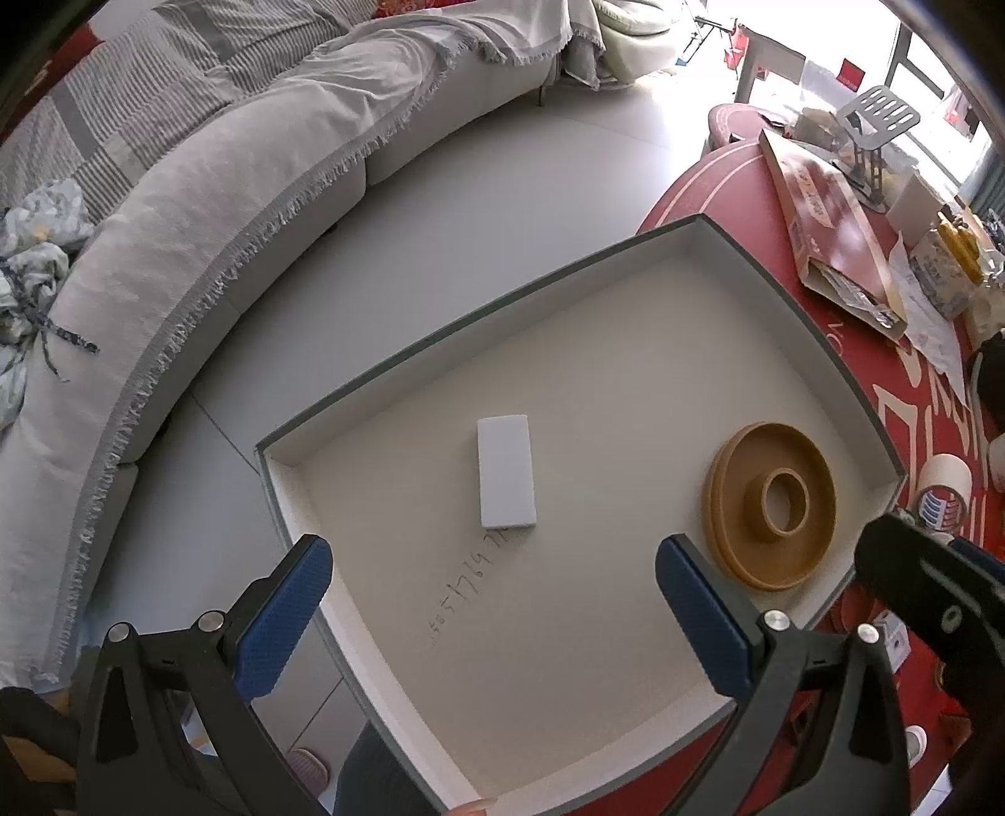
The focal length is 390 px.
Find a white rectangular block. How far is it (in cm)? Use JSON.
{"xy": [506, 480], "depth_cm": 16.2}
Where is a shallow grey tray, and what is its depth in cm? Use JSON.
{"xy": [479, 318], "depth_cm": 17.1}
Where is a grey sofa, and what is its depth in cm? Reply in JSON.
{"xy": [220, 219], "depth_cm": 42.2}
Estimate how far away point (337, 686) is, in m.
0.53
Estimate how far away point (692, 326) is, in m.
0.19
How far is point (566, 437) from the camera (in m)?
0.18
